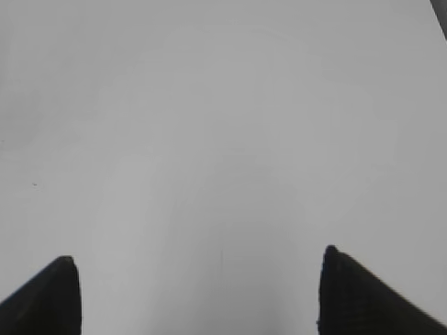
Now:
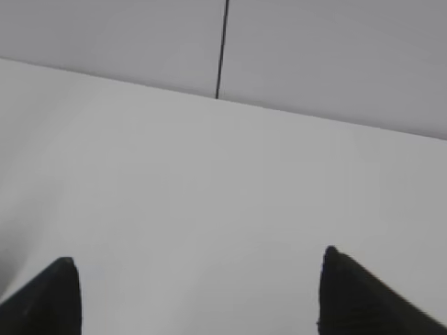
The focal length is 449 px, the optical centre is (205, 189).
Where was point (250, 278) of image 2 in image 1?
[186, 94]
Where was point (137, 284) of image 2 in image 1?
[92, 109]
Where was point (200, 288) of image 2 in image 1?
[145, 106]
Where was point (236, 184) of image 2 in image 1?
[167, 18]
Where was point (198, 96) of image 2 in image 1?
out of view
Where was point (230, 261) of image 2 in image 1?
[169, 82]
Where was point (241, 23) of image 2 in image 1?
out of view
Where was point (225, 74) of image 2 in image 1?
out of view
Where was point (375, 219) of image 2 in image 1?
[291, 34]
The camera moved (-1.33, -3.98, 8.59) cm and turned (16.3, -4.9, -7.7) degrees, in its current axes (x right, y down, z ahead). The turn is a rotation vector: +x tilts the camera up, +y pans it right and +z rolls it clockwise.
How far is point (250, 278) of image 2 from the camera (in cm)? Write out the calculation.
Match in image 1: (186, 94)
Lens distortion: small
With the camera's turn undone = (186, 94) rotated by (-16.3, 4.9, 7.7) degrees = (229, 224)
Disparity in y = 224 − 278 = -54 px
Pixels from centre = 224 − 189 = 35 px
Depth = (focal length × move down − pixels from centre × move ahead) ÷ disparity = (449 × (-3.98) − 35 × 8.59) ÷ (-54) = (-1787.02 − 300.65) ÷ (-54) = -2087.67 ÷ (-54) = 38.7 cm
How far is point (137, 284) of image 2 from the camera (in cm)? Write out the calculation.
Match in image 1: (92, 109)
Lens distortion: small
With the camera's turn undone = (92, 109) rotated by (-16.3, 4.9, 7.7) degrees = (136, 226)
Disparity in y = 226 − 284 = -58 px
Pixels from centre = 226 − 189 = 37 px
Depth = (focal length × move down − pixels from centre × move ahead) ÷ disparity = (449 × (-3.98) − 37 × 8.59) ÷ (-58) = (-1787.02 − 317.83) ÷ (-58) = -2104.85 ÷ (-58) = 36.3 cm
